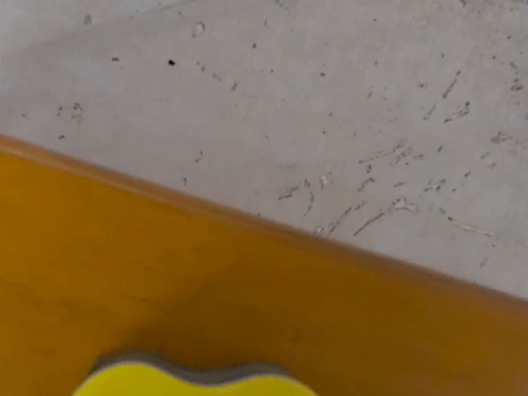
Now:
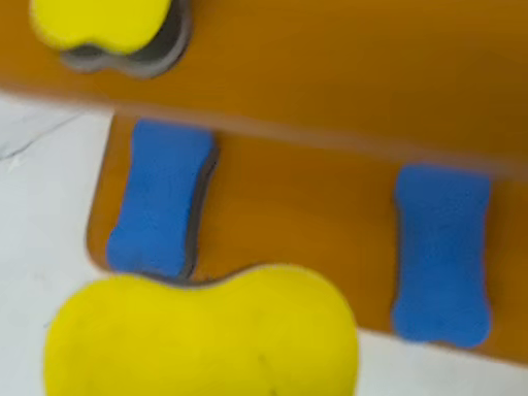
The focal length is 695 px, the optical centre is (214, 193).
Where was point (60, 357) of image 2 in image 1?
moved
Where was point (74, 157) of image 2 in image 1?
out of view
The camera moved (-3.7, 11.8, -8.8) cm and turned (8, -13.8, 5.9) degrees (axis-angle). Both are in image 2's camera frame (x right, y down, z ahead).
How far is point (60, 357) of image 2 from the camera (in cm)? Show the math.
Same point in image 1: it moved, so can't triangulate
Depth ≈ 8.5 cm
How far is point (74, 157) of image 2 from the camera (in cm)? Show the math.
Same point in image 1: out of view, so can't triangulate
Depth ≈ 35.7 cm
